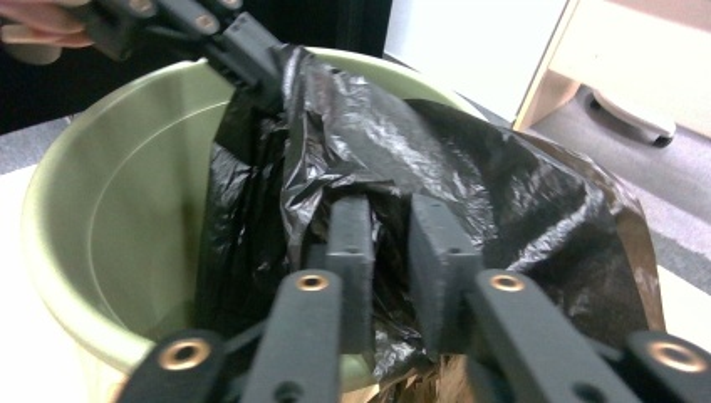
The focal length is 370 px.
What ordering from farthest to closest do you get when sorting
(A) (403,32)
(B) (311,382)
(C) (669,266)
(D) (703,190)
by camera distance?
(A) (403,32), (D) (703,190), (C) (669,266), (B) (311,382)

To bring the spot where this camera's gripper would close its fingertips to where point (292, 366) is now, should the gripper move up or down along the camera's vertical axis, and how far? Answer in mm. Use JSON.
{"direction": "down", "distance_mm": 17}

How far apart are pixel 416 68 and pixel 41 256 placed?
190.3 centimetres

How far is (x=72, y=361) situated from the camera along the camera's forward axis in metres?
0.285

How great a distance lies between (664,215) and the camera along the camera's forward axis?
4.307 ft

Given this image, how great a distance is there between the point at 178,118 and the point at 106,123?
4.9 centimetres

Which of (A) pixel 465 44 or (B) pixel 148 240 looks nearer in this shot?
(B) pixel 148 240

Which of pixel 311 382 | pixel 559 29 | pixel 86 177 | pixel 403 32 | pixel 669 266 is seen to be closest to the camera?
pixel 311 382

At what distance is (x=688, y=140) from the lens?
5.474ft

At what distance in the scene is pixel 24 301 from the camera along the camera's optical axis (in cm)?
31.5

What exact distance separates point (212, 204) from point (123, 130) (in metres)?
0.077

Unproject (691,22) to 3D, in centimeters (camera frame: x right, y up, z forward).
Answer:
(95.5, 50.6, 103.1)

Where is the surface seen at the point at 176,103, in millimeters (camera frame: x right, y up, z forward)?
(-111, 61, 226)

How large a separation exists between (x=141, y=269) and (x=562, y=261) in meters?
0.214

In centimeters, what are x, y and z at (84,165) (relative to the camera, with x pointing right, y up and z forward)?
(-12.9, 1.7, 17.2)

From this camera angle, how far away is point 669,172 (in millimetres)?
1493

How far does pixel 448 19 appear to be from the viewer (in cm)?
158.8

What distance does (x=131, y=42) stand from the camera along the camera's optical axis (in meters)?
0.135

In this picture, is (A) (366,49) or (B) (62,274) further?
(A) (366,49)

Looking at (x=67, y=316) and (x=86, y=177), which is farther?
(x=86, y=177)

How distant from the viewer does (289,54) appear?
150 mm

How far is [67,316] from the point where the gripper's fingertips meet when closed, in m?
0.109

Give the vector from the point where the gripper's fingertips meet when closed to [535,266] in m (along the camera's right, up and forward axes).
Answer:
(0.051, -0.015, 0.008)

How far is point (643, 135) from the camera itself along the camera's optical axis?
1.678 metres

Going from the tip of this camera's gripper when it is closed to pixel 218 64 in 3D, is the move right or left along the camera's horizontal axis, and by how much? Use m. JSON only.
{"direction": "left", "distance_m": 0.065}

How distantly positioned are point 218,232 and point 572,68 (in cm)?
151.8

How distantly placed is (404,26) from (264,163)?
1847mm
